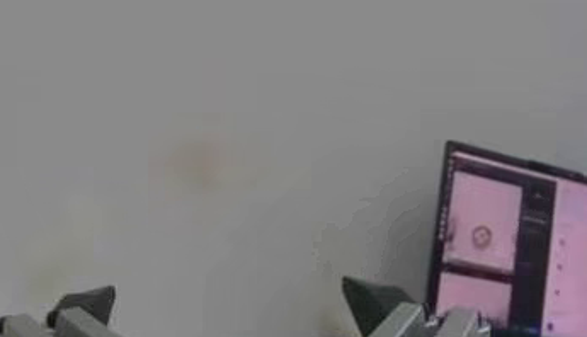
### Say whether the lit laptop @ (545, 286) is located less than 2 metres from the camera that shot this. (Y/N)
Y

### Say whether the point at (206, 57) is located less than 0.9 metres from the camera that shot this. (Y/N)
Y

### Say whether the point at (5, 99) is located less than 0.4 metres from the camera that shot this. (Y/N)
N

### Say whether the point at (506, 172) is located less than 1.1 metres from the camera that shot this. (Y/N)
Y

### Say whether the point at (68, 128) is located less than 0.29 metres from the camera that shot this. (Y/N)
N

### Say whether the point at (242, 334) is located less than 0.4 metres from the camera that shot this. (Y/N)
N

